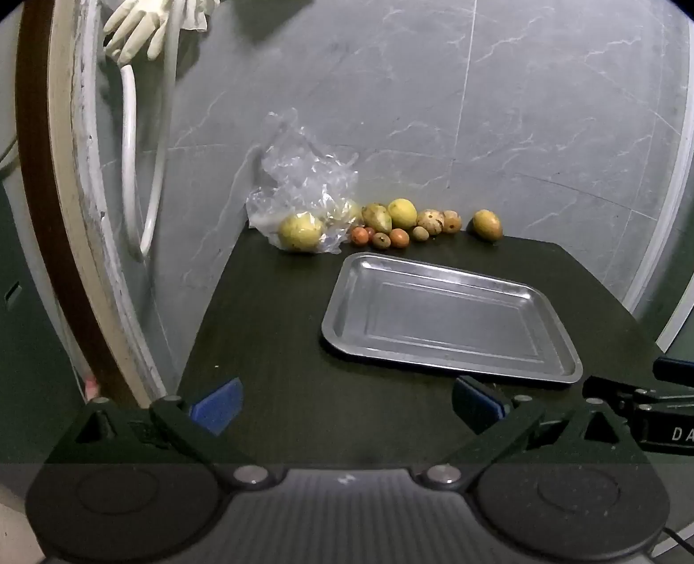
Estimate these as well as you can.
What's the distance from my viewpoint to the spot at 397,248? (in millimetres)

533 mm

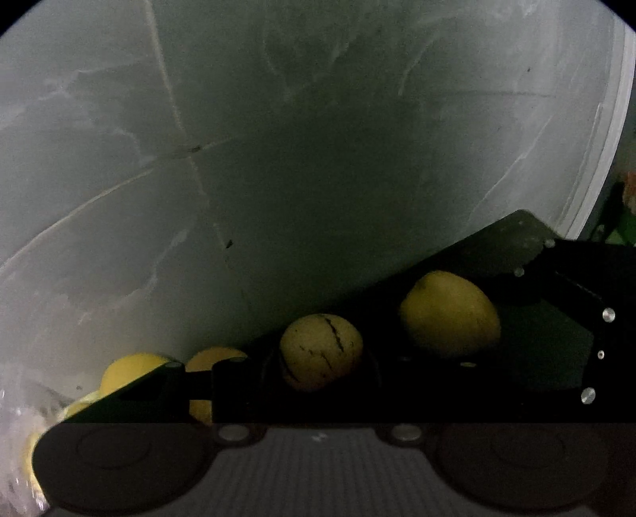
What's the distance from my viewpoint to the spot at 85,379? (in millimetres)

154 mm

